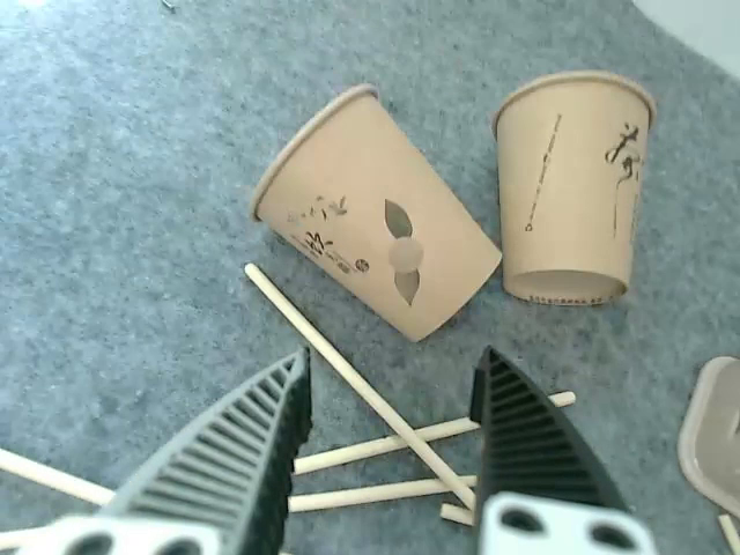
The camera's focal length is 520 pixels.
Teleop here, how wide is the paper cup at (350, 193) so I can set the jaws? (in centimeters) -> 6 cm
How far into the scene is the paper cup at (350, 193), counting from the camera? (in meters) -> 0.18 m
